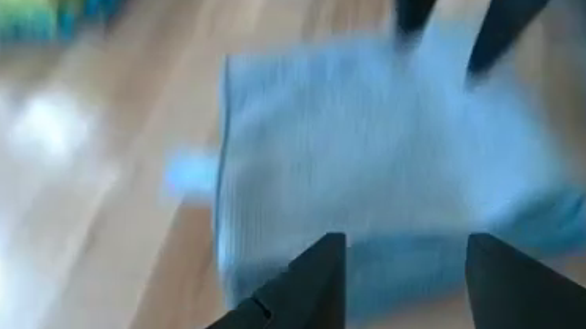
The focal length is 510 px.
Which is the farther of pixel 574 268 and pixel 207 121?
pixel 207 121

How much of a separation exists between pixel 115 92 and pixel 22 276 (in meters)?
0.126

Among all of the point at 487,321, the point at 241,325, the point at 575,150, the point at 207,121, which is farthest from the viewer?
the point at 207,121

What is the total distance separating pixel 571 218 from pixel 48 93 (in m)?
0.317

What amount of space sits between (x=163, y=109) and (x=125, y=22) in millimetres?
116

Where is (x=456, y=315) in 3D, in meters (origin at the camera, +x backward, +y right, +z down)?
(-0.181, 0.060, 0.056)

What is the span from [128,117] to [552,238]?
23.9 centimetres

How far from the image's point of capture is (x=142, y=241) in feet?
0.807

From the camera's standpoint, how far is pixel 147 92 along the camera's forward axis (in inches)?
12.76

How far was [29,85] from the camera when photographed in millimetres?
362

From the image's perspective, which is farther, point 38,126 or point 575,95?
point 38,126

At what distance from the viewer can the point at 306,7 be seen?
34.5 cm

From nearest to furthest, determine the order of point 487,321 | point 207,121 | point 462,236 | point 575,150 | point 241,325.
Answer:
point 241,325 < point 487,321 < point 462,236 < point 575,150 < point 207,121

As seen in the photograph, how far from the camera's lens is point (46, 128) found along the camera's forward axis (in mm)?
326

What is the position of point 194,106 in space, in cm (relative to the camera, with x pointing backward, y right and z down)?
(-30.4, -5.5, -3.3)

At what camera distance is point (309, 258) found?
0.298 ft

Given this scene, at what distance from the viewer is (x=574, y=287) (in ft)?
0.239

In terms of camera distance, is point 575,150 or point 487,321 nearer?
point 487,321

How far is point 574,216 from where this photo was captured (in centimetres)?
18.3

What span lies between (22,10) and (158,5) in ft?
0.324

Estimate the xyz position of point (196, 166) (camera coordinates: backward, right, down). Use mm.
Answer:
(-271, -48, 1)

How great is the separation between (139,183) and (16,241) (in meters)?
0.063

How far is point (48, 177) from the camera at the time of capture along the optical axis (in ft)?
0.967
